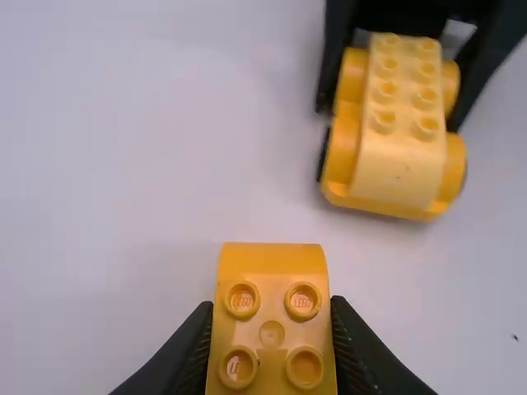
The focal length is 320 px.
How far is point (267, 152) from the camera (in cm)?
16.7
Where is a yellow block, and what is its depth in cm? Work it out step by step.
Position in the image: (272, 346)
Endpoints: (213, 318), (330, 318)
Size in pixels = 330 - 213 = 117 px
True size ~ 3.1 cm
Depth = focal length * true size / size in pixels = 320 * 3.1 / 117 = 8.5 cm
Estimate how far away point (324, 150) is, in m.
0.146
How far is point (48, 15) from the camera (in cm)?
21.8
